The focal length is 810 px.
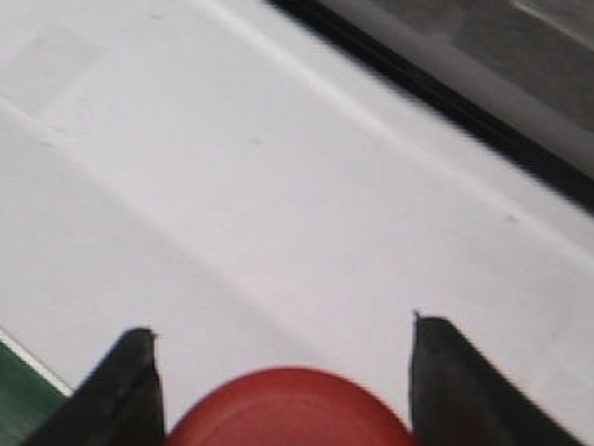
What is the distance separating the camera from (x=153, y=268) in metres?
0.333

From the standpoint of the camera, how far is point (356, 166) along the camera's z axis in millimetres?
362

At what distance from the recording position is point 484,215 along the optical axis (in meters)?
0.358

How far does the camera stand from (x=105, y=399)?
3.61 inches

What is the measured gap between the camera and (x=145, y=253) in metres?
0.335

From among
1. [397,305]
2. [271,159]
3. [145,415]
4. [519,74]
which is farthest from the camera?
[271,159]

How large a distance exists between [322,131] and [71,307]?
13.4 cm

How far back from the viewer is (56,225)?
33.5cm

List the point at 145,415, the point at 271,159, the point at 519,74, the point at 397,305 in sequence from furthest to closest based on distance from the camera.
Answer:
the point at 271,159 > the point at 397,305 > the point at 519,74 > the point at 145,415

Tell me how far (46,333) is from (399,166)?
0.166 meters

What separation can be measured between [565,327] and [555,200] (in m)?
0.058

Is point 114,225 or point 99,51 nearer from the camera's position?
point 114,225

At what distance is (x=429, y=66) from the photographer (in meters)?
0.370

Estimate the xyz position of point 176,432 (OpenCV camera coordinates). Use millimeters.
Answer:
(-15, 26, 104)

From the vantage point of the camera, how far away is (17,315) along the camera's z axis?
0.318 metres

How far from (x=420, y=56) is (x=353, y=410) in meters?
0.290

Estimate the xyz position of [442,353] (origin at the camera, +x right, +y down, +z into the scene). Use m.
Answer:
(0.018, 0.016, 0.102)

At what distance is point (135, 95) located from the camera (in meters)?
0.366

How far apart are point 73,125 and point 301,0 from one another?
0.125 m

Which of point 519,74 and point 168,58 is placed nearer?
point 519,74

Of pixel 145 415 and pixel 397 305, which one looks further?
pixel 397 305

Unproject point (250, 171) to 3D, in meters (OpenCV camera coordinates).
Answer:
(-0.021, -0.023, 0.356)

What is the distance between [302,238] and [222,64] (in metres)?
0.096
